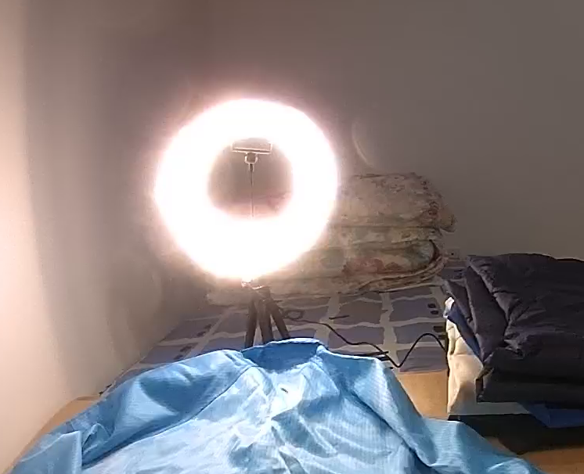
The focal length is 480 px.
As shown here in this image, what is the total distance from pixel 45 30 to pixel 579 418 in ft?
4.182

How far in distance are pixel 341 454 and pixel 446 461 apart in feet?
0.467

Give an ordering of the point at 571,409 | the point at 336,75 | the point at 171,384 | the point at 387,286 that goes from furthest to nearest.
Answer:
the point at 336,75 > the point at 387,286 > the point at 171,384 > the point at 571,409

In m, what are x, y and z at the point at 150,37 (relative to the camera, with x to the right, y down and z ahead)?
(-0.477, -0.689, 1.461)

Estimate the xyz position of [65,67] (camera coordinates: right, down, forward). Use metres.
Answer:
(-0.552, -0.446, 1.035)

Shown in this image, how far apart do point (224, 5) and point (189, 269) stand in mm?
1153

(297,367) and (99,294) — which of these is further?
(99,294)

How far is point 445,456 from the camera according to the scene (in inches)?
18.82

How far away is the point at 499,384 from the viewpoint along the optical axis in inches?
18.01

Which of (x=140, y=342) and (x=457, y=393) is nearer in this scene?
(x=457, y=393)

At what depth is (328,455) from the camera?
55.4 cm

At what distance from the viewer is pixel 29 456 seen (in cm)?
61.9

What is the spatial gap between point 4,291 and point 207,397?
43.1 centimetres

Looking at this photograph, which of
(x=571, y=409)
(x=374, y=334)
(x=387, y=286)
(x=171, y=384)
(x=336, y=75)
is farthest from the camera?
(x=336, y=75)

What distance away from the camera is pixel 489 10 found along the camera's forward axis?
5.245 ft

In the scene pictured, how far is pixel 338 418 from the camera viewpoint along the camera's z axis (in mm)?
641

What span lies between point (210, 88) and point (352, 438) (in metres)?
1.620

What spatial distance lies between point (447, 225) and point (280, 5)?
1.150m

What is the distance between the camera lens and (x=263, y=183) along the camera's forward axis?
0.795 m

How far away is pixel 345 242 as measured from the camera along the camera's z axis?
1.339 m

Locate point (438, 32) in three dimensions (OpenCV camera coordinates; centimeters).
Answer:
(50.1, -81.0, 165.7)

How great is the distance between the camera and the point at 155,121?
1.428m

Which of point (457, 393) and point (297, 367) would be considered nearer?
point (457, 393)
